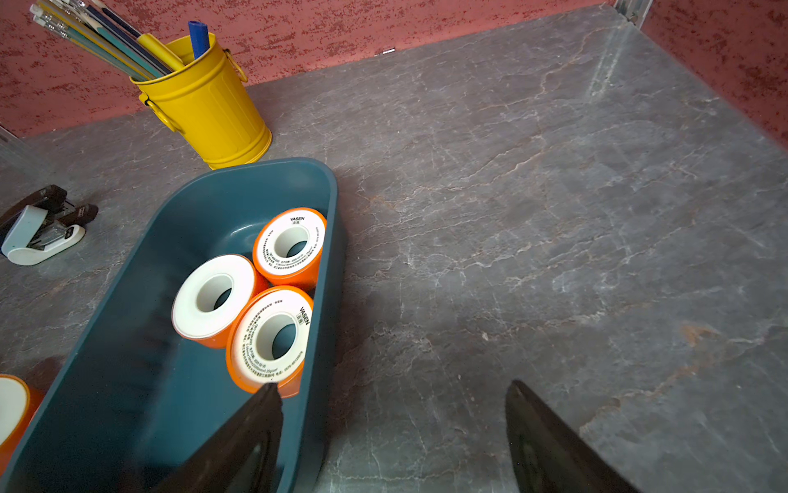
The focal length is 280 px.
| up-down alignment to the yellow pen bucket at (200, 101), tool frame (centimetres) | up by 8.1 |
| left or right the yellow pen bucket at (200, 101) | left |
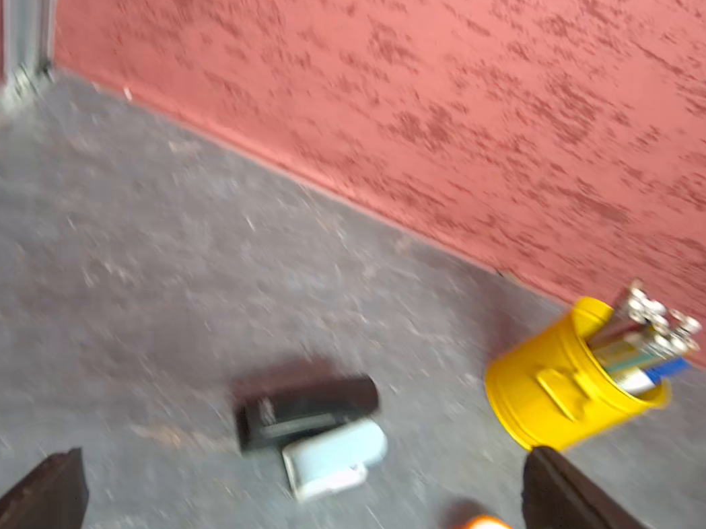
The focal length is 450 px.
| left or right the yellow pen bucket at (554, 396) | right |
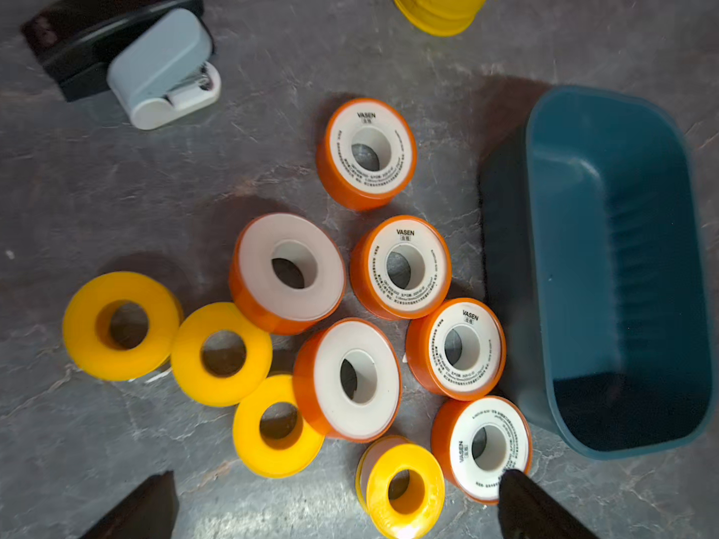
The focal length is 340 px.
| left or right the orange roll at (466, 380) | right |
